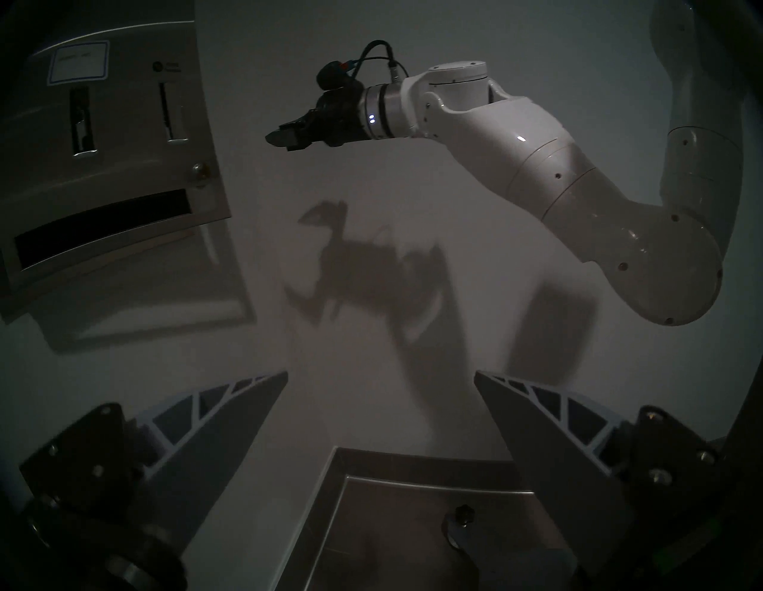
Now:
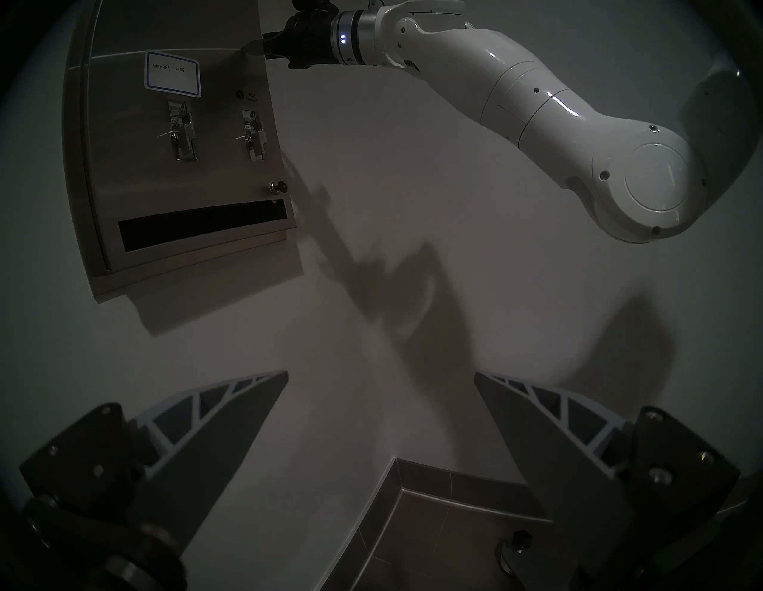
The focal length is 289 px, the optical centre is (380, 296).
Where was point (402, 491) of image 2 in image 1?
[347, 479]
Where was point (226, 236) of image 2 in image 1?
[125, 236]
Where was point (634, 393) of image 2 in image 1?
[559, 370]
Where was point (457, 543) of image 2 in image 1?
[404, 524]
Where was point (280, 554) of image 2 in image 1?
[228, 560]
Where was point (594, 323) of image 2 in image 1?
[517, 306]
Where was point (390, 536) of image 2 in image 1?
[339, 524]
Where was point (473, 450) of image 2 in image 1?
[411, 432]
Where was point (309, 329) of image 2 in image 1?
[232, 328]
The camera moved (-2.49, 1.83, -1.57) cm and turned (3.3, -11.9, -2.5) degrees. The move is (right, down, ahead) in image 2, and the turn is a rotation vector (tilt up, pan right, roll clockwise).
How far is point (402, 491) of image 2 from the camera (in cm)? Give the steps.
Match in image 1: (347, 479)
Lens distortion: too large to triangulate
Estimated depth ≈ 105.0 cm
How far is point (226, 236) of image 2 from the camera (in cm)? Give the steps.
Match in image 1: (125, 236)
Lens distortion: too large to triangulate
Estimated depth ≈ 39.9 cm
